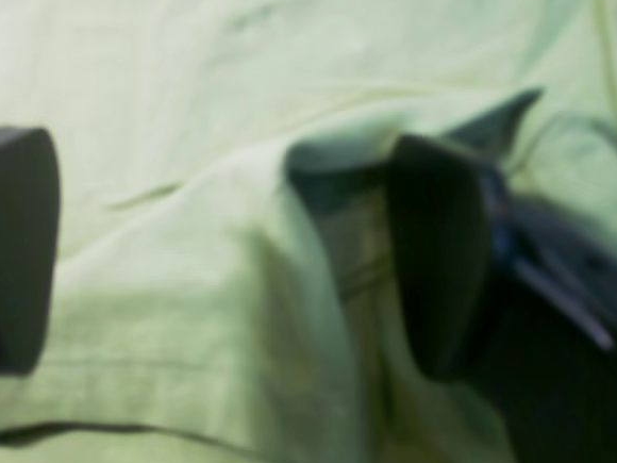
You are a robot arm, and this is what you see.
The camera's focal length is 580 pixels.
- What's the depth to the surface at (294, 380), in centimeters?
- 13.5 centimeters
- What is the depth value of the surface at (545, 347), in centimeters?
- 7.4 centimeters
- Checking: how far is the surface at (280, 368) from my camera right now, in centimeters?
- 13.7 centimeters
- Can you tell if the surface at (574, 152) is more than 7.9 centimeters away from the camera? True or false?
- true
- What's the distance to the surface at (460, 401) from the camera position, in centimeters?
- 12.6 centimeters
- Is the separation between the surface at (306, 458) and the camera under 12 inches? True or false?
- true
